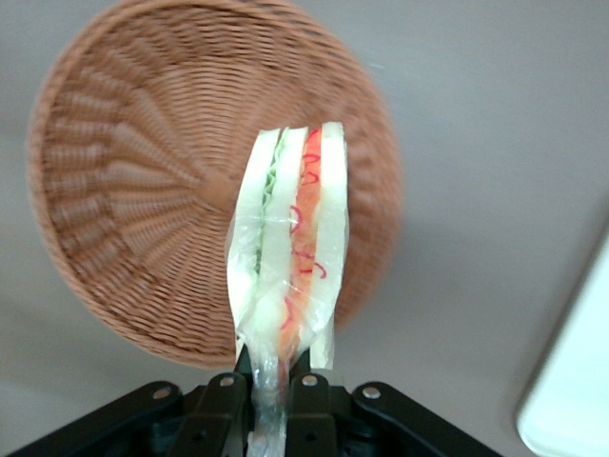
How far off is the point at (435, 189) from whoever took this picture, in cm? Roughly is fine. 32 cm
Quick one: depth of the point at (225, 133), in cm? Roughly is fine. 31 cm
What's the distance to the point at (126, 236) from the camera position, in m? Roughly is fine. 0.34 m
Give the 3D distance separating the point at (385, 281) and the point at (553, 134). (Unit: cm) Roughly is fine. 18 cm
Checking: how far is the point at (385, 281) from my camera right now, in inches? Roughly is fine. 13 in
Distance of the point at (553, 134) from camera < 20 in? yes
